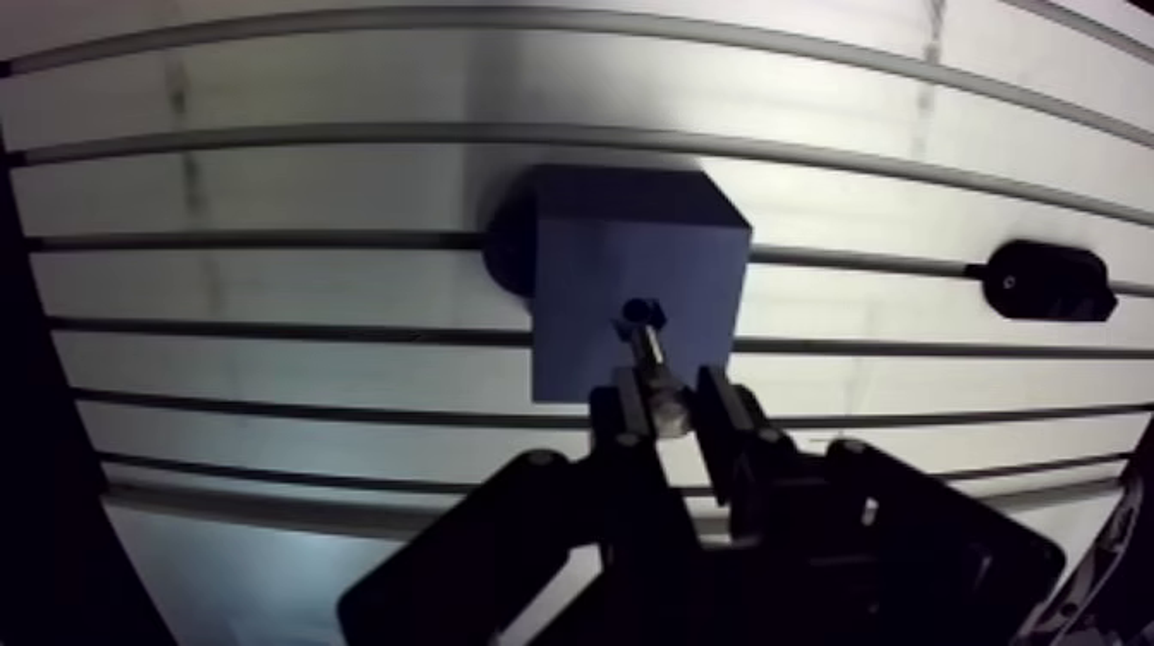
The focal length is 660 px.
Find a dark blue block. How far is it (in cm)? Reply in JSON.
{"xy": [643, 232], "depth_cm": 22.0}
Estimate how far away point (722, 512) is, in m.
0.384
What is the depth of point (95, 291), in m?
0.297
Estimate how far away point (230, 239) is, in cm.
29.3
